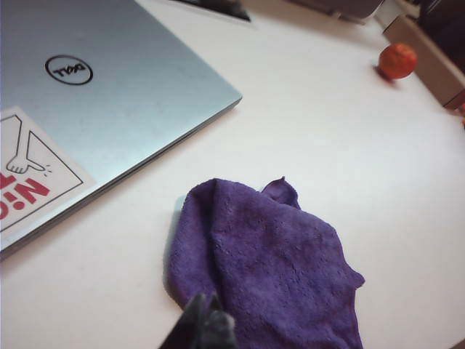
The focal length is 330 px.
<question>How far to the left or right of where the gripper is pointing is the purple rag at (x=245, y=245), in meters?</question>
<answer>0.014 right</answer>
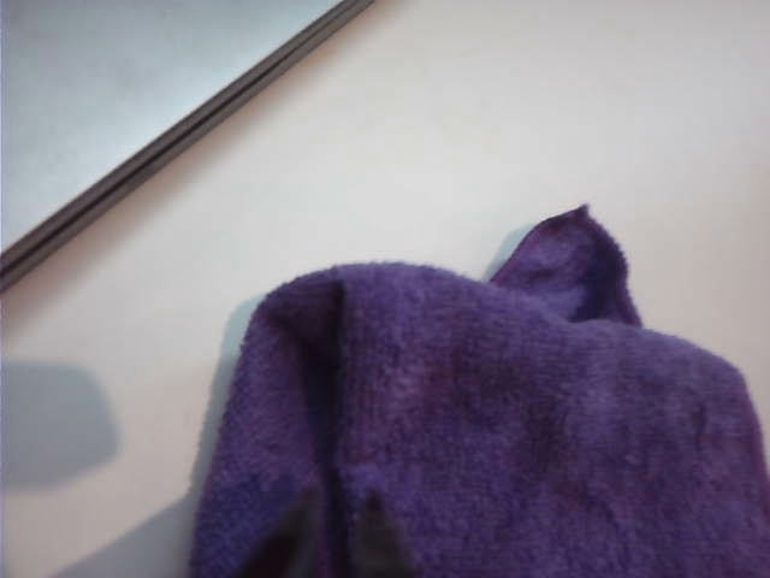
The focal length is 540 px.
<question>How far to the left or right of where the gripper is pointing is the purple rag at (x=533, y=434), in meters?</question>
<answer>0.046 right</answer>
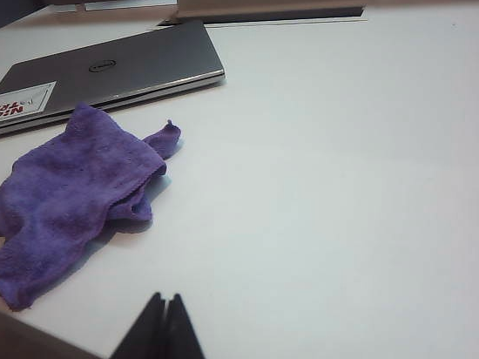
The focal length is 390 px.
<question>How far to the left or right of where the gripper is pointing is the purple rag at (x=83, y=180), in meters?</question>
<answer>0.105 left</answer>
